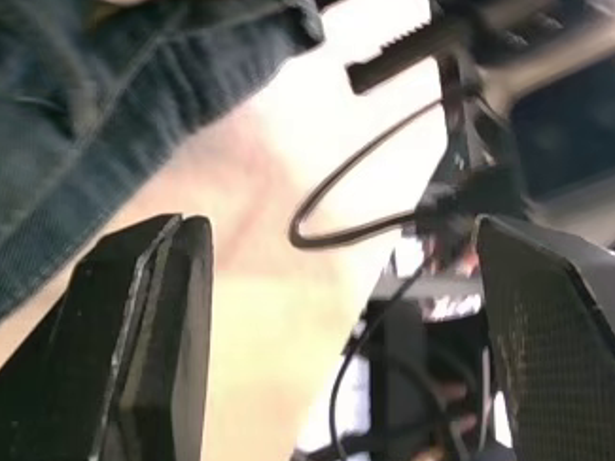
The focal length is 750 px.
* **camera distance difference the spot at pixel (606, 135) vs the spot at pixel (154, 354):** 4.9 inches
* **distance between the spot at pixel (21, 280) and the spot at pixel (165, 390):** 6.0 inches
* **the spot at pixel (184, 375) depth from viewpoint:** 2.8 inches
* **the spot at pixel (70, 248) distance from viewpoint:** 8.6 inches
* **the spot at pixel (21, 280) vs the spot at pixel (165, 390) closest:** the spot at pixel (165, 390)
* **the spot at pixel (0, 197) distance from viewpoint:** 7.3 inches
* **3D dist the spot at pixel (0, 197) to the spot at pixel (184, 375):** 5.3 inches
